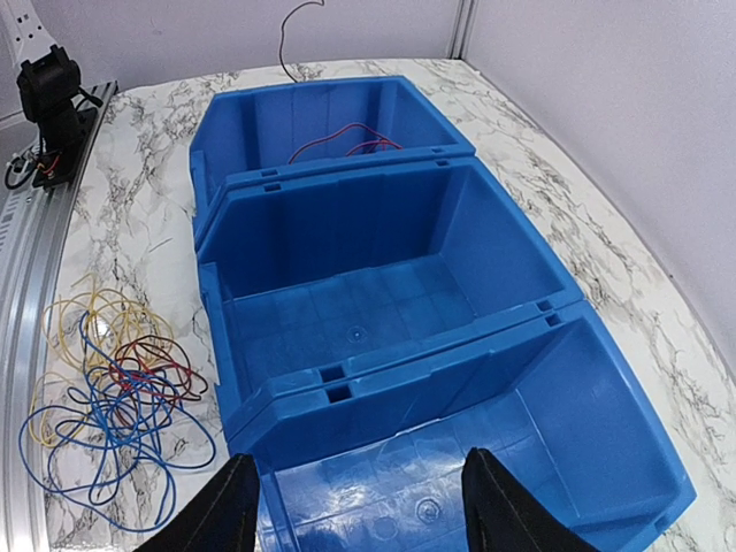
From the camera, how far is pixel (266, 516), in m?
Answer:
That's 0.186 metres.
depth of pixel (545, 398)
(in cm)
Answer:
26.8 centimetres.
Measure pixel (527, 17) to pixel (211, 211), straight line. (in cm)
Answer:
Straight line: 65.7 centimetres.
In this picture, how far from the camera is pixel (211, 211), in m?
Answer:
Around 0.278 metres.
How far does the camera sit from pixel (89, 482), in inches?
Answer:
It's about 8.8 inches away.
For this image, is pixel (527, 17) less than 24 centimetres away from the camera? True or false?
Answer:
False
